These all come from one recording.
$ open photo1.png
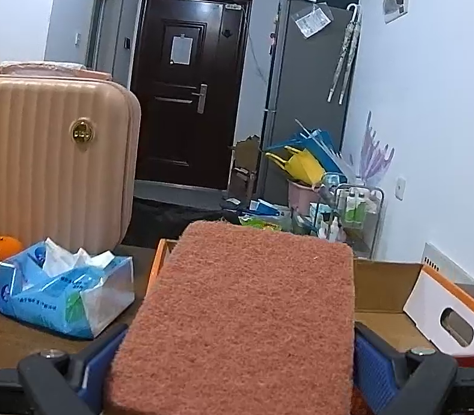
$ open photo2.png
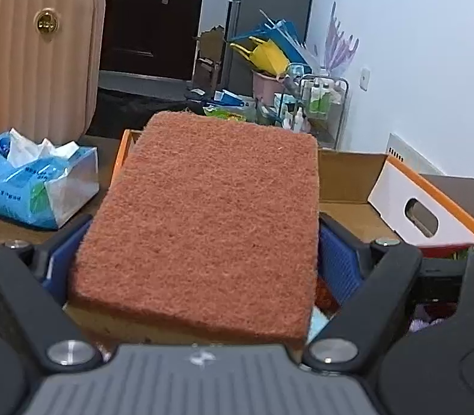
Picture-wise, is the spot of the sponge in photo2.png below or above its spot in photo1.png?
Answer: Above.
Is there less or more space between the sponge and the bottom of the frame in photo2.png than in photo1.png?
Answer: More.
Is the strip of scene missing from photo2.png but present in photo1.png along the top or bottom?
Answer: Top.
